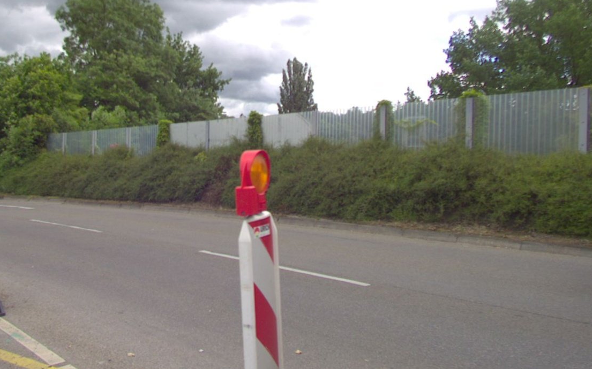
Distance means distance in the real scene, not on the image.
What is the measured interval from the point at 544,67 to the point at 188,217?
986 inches

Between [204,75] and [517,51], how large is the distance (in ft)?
70.0

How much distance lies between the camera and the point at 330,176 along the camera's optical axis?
12.2 meters

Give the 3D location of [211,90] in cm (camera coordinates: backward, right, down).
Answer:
(-4225, -680, -740)

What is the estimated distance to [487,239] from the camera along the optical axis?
9325 mm

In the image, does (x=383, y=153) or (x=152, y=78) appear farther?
(x=152, y=78)

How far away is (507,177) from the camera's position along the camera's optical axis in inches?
407

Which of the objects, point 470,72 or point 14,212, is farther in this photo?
point 470,72

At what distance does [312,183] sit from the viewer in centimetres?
1258

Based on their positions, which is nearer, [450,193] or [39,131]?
[450,193]

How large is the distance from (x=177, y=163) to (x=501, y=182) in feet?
30.2

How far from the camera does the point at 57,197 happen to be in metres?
17.5

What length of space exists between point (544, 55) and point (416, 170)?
75.7 ft

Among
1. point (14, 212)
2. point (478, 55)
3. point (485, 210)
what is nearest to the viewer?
point (485, 210)

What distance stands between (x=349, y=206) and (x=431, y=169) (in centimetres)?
177

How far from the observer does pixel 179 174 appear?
15457 mm

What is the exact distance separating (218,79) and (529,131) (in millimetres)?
33277

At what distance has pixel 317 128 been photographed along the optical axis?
1437 cm

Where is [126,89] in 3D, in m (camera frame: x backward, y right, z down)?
(-30.72, -10.17, -5.54)

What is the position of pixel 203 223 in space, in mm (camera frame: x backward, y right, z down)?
(-10699, -1859, 779)

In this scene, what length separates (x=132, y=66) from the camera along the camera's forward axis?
3019 centimetres

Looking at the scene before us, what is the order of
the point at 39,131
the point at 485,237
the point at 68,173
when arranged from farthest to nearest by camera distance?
1. the point at 39,131
2. the point at 68,173
3. the point at 485,237

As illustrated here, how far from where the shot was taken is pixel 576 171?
9.71 metres
